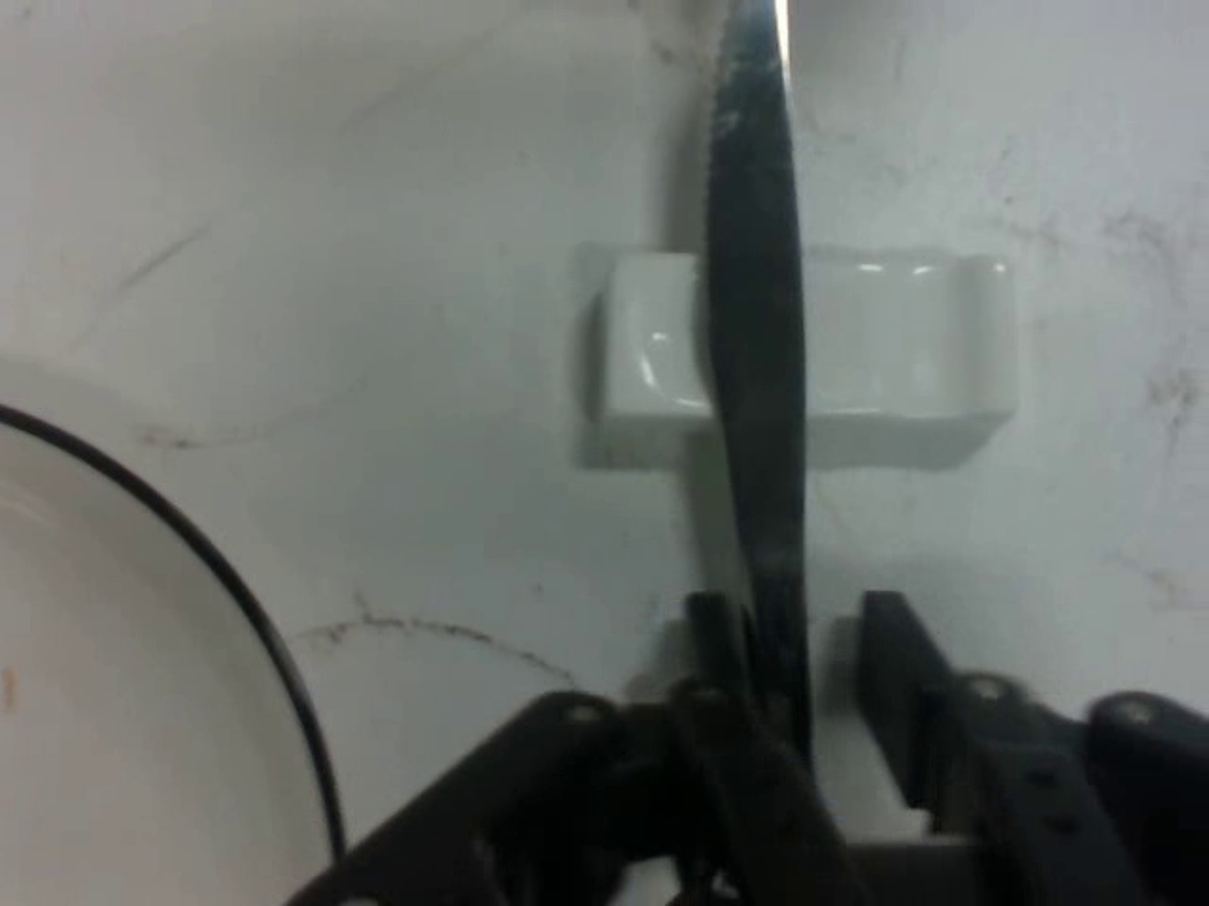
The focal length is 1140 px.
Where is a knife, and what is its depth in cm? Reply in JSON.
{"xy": [756, 340], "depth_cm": 19.6}
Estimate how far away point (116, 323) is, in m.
0.22
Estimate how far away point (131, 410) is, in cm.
21.4
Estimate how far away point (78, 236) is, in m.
0.22
